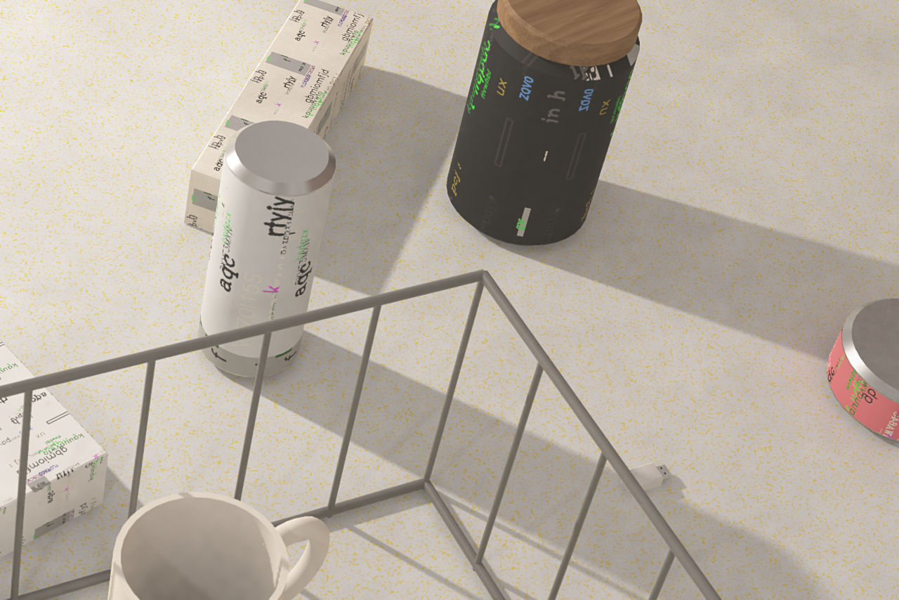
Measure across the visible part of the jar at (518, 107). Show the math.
Physical size ≈ 8.2 cm
Edge pixels: (467, 95), (613, 132)
Size in pixels = √((613 - 467)² + (132 - 95)²) = 151 px
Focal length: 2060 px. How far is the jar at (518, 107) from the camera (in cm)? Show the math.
Distance from the camera = focal length · physical size / size in pixels = 2060 · 8.2 / 151 = 111.9 cm
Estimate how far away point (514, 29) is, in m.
1.08
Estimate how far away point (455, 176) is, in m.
1.16
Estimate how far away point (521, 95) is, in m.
1.09
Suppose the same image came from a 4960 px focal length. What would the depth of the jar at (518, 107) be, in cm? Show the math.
Distance from the camera = focal length · physical size / size in pixels = 4960 · 8.2 / 151 = 269.4 cm
